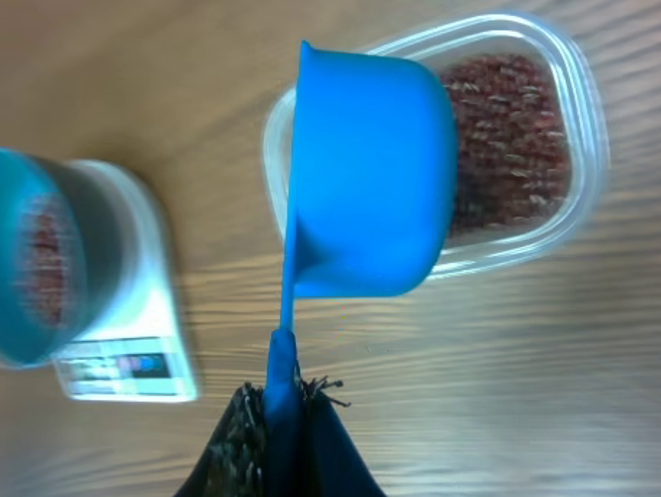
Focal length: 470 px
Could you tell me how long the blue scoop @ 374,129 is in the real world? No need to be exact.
About 7 centimeters
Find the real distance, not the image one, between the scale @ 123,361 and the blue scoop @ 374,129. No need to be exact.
About 36 centimeters
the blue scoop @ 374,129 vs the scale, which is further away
The scale
